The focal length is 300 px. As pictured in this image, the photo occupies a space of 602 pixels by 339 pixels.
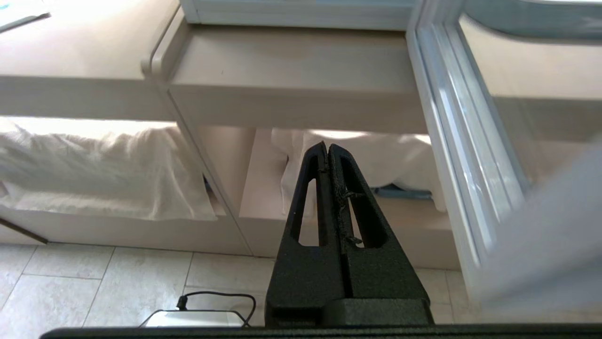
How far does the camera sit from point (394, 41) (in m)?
0.463

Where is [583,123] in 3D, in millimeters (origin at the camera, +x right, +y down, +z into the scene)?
(399, -69, 434)

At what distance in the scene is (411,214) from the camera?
84.2 cm

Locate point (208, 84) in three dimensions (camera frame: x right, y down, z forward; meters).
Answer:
(-0.131, -0.121, 0.425)

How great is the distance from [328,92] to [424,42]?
0.133m

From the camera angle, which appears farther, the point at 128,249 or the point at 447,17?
the point at 128,249

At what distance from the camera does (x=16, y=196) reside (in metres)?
0.888

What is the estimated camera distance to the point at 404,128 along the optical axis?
1.563 feet

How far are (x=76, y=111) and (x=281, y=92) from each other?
0.358m

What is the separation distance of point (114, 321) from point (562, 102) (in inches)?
53.78

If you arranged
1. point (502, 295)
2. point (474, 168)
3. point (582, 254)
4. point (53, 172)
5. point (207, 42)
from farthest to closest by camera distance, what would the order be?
point (53, 172), point (207, 42), point (474, 168), point (502, 295), point (582, 254)

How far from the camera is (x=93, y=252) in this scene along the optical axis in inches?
47.87

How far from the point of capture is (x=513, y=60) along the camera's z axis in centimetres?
44.2

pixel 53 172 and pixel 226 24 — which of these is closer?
pixel 226 24

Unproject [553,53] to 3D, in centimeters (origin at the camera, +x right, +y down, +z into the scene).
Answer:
(37.0, -17.5, 45.0)

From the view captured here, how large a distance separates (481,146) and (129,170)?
2.713ft

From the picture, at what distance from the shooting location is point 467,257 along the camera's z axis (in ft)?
0.833

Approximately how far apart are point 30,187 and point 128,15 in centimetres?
69.6

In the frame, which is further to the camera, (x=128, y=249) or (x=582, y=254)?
(x=128, y=249)

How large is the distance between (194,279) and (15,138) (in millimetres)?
700

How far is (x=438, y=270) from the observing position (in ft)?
3.784

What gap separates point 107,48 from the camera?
0.469 m

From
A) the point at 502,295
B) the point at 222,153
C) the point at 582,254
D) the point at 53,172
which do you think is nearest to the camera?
the point at 582,254
